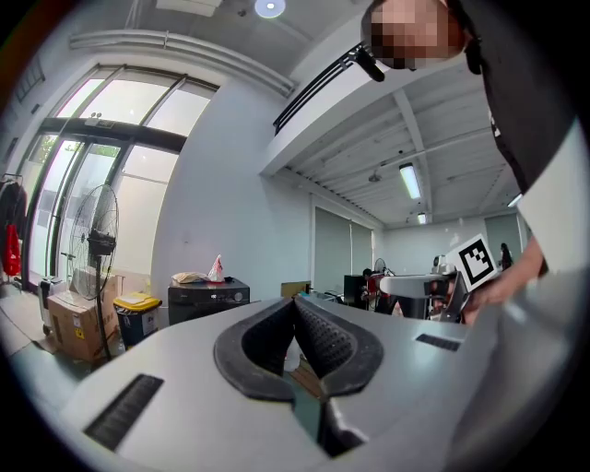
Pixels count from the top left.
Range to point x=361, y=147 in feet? Approximately 5.6 feet
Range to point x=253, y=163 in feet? Approximately 6.7 feet
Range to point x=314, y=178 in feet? Approximately 8.7 feet
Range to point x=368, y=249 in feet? Approximately 15.1 feet
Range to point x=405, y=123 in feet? Approximately 3.8 feet
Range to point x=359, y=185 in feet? Approximately 9.0 feet
